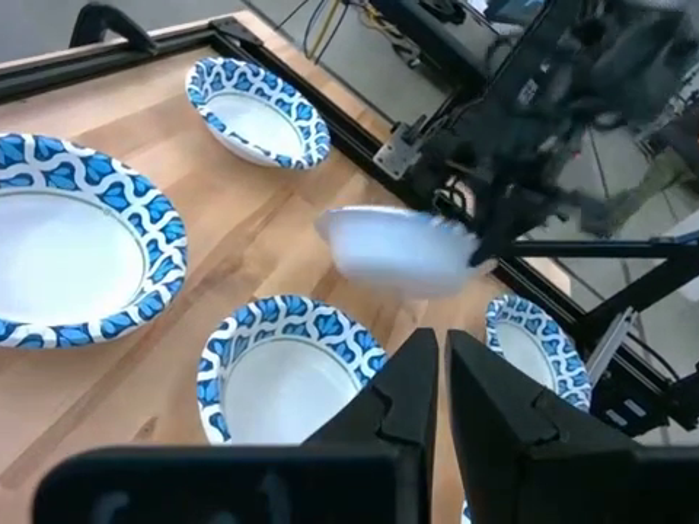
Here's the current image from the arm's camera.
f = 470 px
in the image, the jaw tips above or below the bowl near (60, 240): below
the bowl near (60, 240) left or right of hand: left
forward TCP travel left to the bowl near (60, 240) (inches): 11.2
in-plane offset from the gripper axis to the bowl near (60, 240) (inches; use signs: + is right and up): [-11.8, -2.4]
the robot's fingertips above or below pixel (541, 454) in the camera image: above
